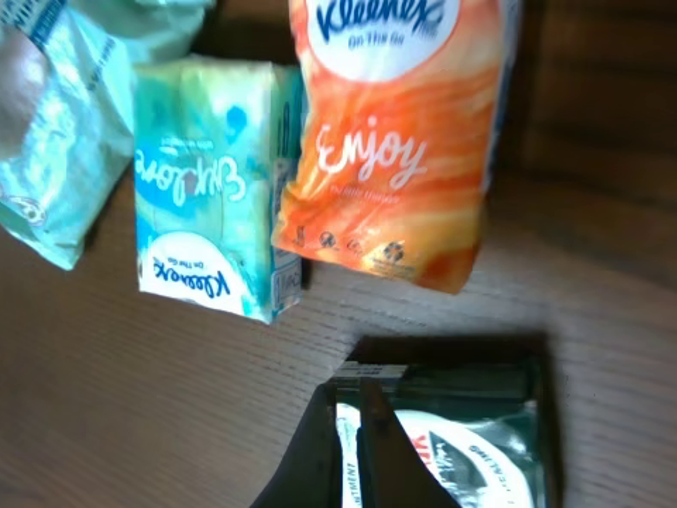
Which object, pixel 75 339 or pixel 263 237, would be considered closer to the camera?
pixel 263 237

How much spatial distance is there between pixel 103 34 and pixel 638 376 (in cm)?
18.0

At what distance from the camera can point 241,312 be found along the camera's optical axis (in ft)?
0.454

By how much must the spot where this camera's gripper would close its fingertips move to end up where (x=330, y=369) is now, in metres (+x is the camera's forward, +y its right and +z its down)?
(0.067, -0.001, 0.006)

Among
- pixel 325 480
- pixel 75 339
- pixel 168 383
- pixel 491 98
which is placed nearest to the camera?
pixel 325 480

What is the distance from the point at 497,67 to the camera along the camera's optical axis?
0.099m

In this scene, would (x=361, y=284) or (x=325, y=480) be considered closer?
(x=325, y=480)

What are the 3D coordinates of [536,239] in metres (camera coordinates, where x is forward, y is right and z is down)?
(0.126, 0.054, -0.004)

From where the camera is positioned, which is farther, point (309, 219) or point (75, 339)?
point (75, 339)

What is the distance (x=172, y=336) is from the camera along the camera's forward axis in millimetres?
190

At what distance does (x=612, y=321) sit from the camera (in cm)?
12.2

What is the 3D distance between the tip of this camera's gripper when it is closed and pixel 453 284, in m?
0.044

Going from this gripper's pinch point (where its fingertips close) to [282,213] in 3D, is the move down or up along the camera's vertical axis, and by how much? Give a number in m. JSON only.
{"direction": "up", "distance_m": 0.046}

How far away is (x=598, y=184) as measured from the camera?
11.7cm

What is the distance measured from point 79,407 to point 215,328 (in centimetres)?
10.5

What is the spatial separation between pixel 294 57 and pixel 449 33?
0.062m

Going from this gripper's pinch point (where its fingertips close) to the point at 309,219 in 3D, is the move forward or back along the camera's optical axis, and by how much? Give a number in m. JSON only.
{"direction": "forward", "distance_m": 0.025}

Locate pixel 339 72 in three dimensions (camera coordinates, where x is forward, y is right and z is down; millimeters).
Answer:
(108, 0, -43)

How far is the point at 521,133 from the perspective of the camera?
0.122m

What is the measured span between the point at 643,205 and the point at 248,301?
108 millimetres

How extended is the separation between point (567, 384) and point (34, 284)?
23.4 cm

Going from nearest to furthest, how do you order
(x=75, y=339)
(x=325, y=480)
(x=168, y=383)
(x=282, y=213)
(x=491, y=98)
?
(x=325, y=480), (x=491, y=98), (x=282, y=213), (x=168, y=383), (x=75, y=339)

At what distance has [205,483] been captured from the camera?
0.657ft

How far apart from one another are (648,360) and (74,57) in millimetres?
186

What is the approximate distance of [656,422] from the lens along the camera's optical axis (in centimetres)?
12.3

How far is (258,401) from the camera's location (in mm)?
178

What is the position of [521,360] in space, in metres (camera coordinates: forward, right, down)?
(0.134, 0.053, 0.031)
